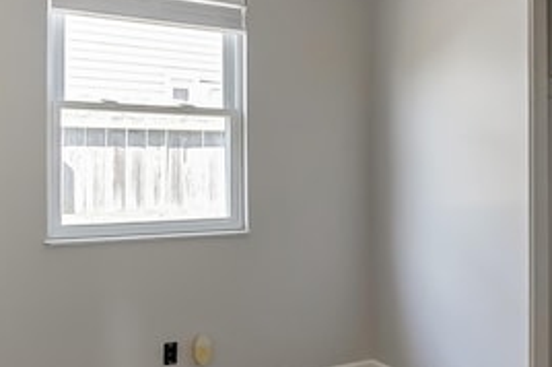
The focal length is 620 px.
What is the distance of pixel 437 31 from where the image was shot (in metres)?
3.18

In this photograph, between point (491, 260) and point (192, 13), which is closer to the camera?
point (491, 260)

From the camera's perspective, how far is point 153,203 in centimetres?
335

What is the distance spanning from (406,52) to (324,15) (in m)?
0.55

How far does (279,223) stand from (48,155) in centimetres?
118

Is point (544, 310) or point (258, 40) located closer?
point (544, 310)

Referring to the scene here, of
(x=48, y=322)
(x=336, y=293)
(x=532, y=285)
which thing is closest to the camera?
(x=532, y=285)

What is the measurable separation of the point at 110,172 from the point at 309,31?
1326mm

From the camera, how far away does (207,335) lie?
3.36 metres

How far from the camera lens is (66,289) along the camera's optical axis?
313 cm

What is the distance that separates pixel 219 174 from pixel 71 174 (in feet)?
2.36

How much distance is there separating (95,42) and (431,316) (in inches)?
85.8

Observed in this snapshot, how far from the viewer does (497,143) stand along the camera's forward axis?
2756 millimetres

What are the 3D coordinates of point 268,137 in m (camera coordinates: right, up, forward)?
(-0.02, 0.25, 3.51)

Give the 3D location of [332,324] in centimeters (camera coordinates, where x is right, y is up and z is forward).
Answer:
(35, -83, 365)

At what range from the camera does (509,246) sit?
269cm

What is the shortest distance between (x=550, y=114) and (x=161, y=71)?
2.00 m

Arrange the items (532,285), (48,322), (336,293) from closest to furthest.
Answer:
(532,285) < (48,322) < (336,293)

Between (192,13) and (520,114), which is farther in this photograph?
(192,13)

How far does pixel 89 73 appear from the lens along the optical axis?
322cm

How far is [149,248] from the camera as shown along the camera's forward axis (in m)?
3.26

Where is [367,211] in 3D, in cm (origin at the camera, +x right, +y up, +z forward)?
(58, -17, 376)

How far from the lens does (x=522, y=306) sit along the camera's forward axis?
8.57 feet
